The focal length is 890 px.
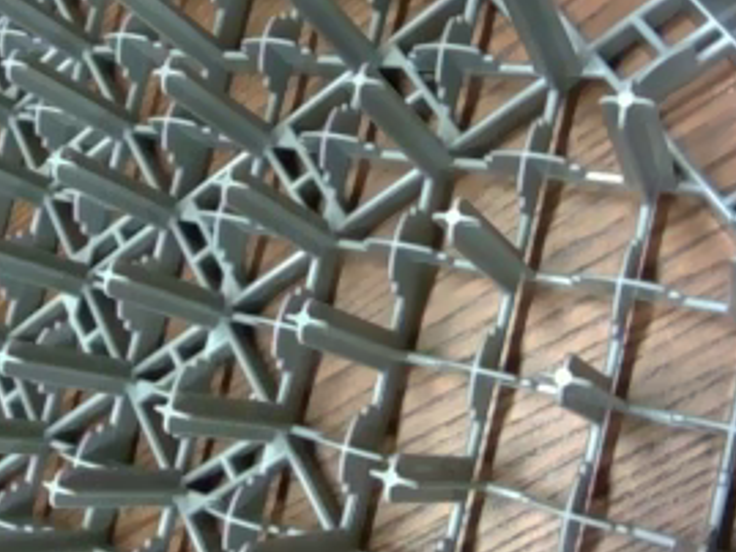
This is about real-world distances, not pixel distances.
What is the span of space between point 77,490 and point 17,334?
13.2 centimetres

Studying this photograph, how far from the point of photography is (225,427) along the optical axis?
327 mm

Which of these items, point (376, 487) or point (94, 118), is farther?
point (94, 118)

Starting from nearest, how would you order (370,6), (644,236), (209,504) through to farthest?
(644,236) → (209,504) → (370,6)

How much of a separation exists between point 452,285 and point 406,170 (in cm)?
4.9

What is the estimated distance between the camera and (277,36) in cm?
37.2

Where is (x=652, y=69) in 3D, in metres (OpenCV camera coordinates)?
(0.090, -0.068, 0.317)

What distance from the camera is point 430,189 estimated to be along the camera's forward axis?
1.109 ft

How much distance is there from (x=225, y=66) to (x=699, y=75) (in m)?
0.181

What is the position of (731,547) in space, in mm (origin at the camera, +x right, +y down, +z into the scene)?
(106, 81, 292)

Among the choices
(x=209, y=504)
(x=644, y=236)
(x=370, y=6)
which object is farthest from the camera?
(x=370, y=6)

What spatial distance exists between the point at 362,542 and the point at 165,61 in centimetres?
21.9

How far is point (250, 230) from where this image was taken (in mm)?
364

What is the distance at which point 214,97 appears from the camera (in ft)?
1.122

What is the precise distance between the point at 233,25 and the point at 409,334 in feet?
0.526

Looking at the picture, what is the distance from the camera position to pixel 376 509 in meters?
0.330

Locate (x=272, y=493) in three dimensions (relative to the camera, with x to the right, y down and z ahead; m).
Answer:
(-0.037, 0.083, 0.340)

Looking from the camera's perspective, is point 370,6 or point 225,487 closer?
point 225,487

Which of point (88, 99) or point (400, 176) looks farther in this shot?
point (88, 99)

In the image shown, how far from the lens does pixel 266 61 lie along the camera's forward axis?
0.372 m

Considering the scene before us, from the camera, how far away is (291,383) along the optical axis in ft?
1.128

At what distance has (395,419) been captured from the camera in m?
0.336

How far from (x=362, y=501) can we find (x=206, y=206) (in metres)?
0.136
